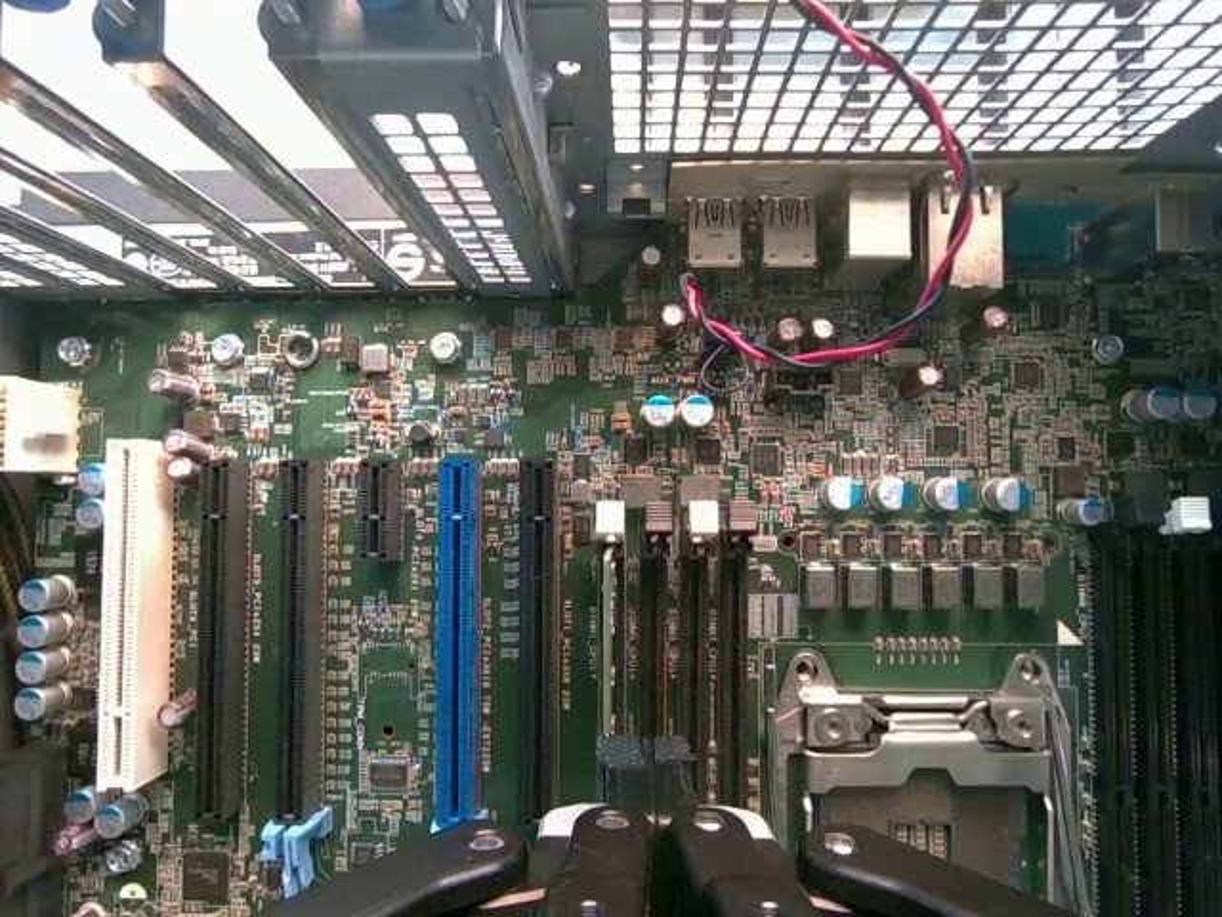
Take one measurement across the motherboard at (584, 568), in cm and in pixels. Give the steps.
Physical size ≈ 27.7 cm
Opposite edges: (40, 572), (1099, 565)
Apparent size = √((1099 - 40)² + (572 - 565)²) = 1059 px
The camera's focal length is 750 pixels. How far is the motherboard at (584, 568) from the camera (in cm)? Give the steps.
Distance = focal length · physical size / apparent size = 750 · 27.7 / 1059 = 19.6 cm
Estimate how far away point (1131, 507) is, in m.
0.177
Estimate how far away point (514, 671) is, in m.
0.194
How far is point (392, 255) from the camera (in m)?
0.168
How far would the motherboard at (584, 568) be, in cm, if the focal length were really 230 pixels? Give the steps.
Distance = focal length · physical size / apparent size = 230 · 27.7 / 1059 = 6.0 cm
